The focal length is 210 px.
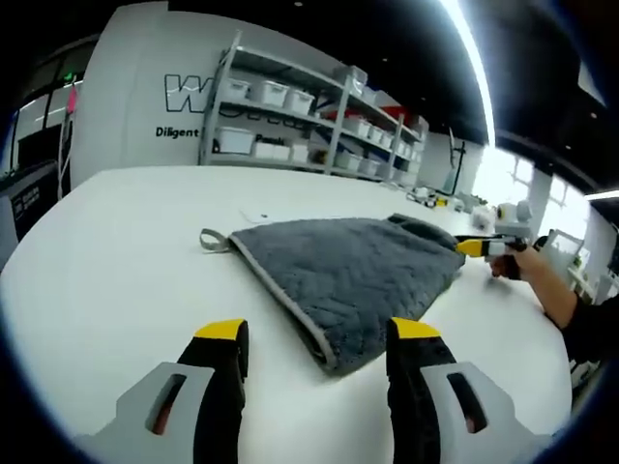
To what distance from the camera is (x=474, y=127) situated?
332.4 cm

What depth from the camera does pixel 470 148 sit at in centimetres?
425.4

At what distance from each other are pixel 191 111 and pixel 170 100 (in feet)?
1.024

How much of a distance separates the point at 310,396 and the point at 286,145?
9.512ft

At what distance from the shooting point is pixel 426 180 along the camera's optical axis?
5.253 m

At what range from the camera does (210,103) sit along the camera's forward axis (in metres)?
1.817

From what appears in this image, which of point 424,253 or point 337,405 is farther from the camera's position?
point 424,253

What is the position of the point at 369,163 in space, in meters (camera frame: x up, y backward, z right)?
(1.148, -3.250, 0.962)

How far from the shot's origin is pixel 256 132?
2390 millimetres

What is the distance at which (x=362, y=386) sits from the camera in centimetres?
10.4

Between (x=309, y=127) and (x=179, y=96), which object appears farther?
(x=309, y=127)

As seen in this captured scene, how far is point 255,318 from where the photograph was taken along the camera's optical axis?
0.474 feet

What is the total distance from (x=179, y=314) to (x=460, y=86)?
4120 mm

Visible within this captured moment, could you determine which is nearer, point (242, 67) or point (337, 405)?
point (337, 405)

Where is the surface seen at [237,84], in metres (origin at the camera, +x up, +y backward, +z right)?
(1.463, -1.552, -0.751)

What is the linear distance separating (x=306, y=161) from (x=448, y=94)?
3113 millimetres

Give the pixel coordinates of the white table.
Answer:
(116, 280)

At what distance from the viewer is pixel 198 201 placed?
35.1cm
